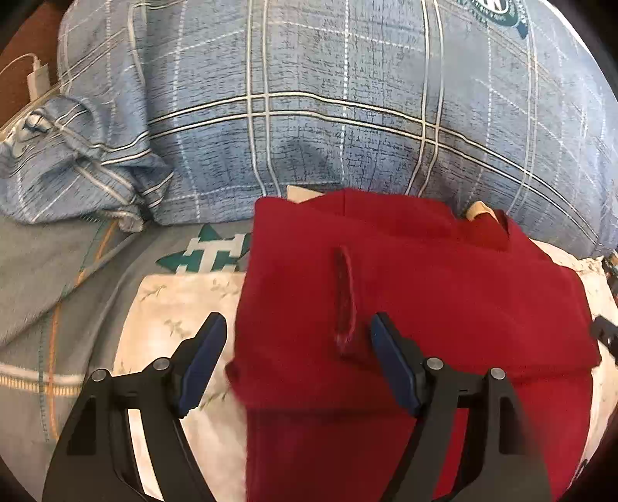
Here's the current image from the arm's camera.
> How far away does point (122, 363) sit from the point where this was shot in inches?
4.8
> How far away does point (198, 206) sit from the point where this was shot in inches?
8.8
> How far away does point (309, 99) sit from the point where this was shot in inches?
6.2
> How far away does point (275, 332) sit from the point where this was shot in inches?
4.4
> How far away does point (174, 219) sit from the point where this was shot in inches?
8.7
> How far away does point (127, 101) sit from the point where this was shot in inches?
5.3
